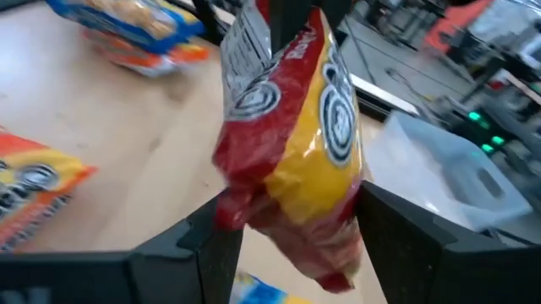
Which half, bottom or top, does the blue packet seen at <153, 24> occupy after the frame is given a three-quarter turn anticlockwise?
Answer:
Top.
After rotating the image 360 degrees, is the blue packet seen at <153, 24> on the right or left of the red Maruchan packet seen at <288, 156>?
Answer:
Left.
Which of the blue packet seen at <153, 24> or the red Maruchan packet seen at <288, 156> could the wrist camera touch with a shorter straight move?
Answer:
The red Maruchan packet.
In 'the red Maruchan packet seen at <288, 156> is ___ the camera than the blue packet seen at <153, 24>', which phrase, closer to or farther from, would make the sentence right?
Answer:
Closer to.
